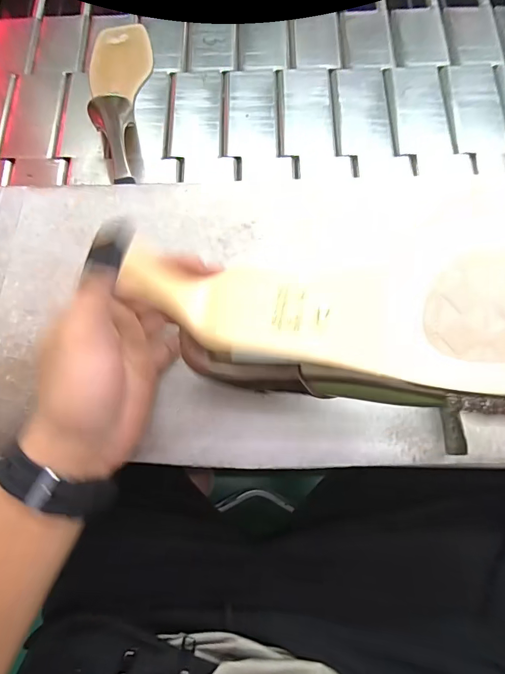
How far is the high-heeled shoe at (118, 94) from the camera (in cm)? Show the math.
Edge pixels: (122, 26), (117, 184)
Physical size parallel to the image plane ≈ 17.4 cm
Size in pixels = √((122 - 117)² + (184 - 26)²) = 158 px
Focal length ≈ 390 px
Depth = focal length × physical size / size in pixels = 390 × 17.4 / 158 = 42.9 cm
